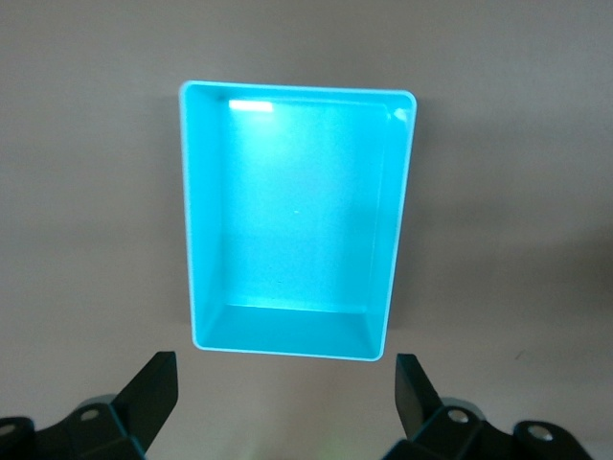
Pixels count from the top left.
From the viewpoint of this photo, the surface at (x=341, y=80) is 464 millimetres away.
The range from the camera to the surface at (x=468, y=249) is 528 millimetres.
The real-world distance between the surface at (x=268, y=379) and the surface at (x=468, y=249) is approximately 373 millimetres.
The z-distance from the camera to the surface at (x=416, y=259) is 535 millimetres.
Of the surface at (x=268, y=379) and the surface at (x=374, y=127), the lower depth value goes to the surface at (x=374, y=127).
